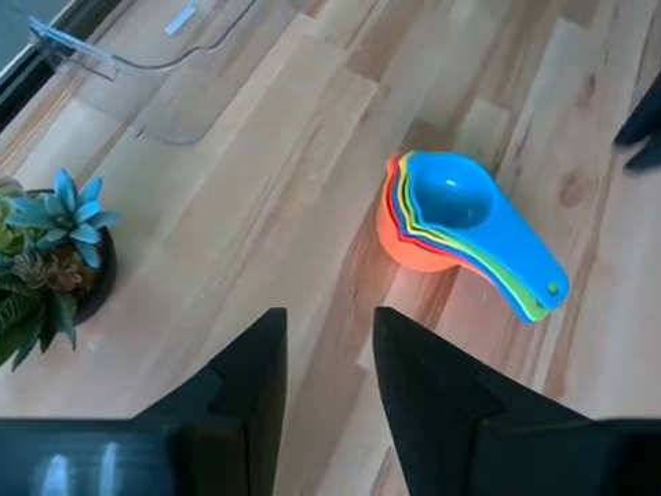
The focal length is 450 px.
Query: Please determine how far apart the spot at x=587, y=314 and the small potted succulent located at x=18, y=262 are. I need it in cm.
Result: approx. 40.2 centimeters
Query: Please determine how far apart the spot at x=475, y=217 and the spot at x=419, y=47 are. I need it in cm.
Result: approx. 22.8 centimeters
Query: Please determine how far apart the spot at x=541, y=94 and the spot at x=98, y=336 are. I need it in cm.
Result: approx. 45.5 centimeters
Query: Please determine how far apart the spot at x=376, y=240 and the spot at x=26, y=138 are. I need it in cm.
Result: approx. 31.9 centimeters
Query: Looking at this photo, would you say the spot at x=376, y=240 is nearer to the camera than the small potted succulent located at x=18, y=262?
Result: no
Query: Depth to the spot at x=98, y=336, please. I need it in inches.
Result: approx. 12.6 inches
